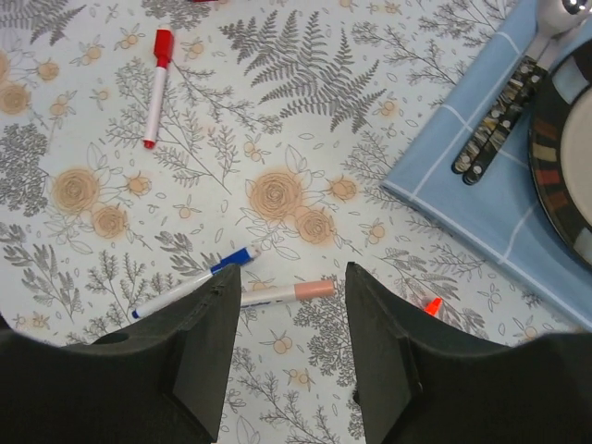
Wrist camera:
Depth-wise, along the approach, the peach-capped pen near column 286, row 293 lies in front of the fingers by 59mm.
Depth-wise, along the approach, the knife near column 489, row 139 lies in front of the fingers by 161mm.
The left-right offset of the peach-capped pen near column 286, row 293 with respect to the end effector is 7mm left.
